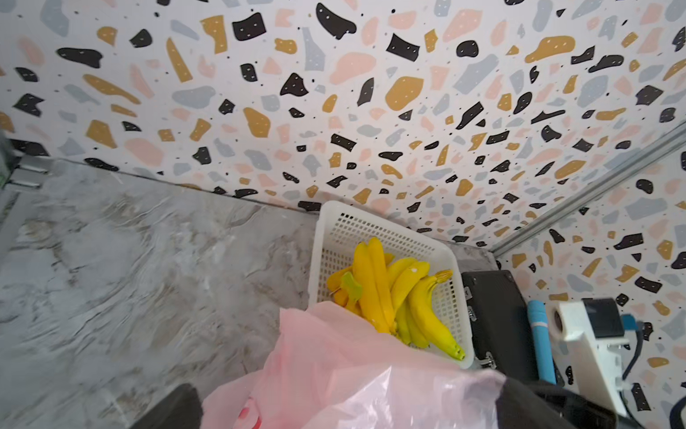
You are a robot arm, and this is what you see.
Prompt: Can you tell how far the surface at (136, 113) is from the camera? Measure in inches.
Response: About 18.6 inches.

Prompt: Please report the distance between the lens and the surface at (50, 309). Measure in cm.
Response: About 41.2 centimeters.

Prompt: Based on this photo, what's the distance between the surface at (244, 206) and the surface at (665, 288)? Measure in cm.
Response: About 92.4 centimeters.

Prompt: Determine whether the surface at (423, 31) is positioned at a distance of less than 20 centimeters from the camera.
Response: No.

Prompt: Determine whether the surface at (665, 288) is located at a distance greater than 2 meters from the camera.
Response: No.

